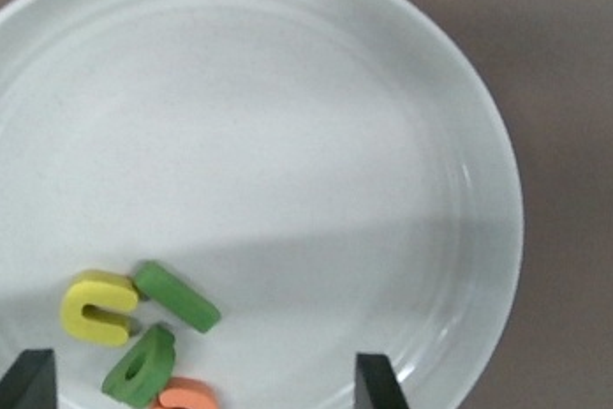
the beige plate seen at [217, 62] approach depth from the jaw tips (cm) = 6.1
the beige plate seen at [217, 62] offset above or below gripper aim (wrist camera) (cm; count up as positive) = +7.6
